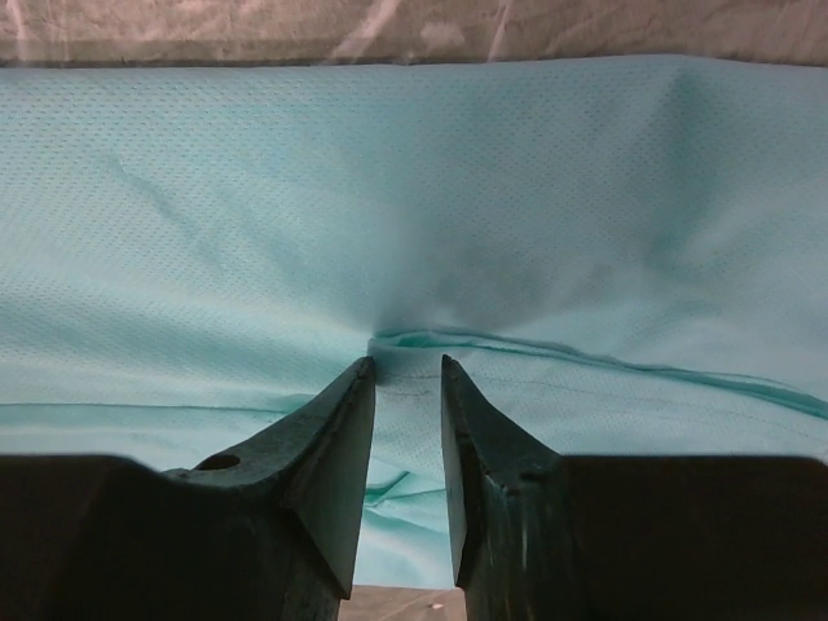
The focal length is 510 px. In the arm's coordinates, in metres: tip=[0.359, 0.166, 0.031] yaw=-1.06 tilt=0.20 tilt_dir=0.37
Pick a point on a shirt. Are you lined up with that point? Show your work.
Shirt: pixel (388, 194)
Going straight down, the gripper lands at: (406, 327)
Error right in the picture ≈ -0.003 m
Error up in the picture ≈ 0.048 m
Picture right, in the arm's axes = (cos(yaw), sin(yaw)) = (cos(-1.06), sin(-1.06)) = (0.489, -0.872)
Picture up, in the arm's axes = (-sin(yaw), cos(yaw)) = (0.872, 0.489)
Move = error right × picture right + error up × picture up = -0.003 × (0.489, -0.872) + 0.048 × (0.872, 0.489) = (0.040, 0.026) m
Target = tip + move = (0.359, 0.166) + (0.040, 0.026) = (0.399, 0.192) m
Length of the move = √(0.040² + 0.026²) = 0.048 m
Lined up (within 0.02 m)? 0.048 ≥ 0.02, so no
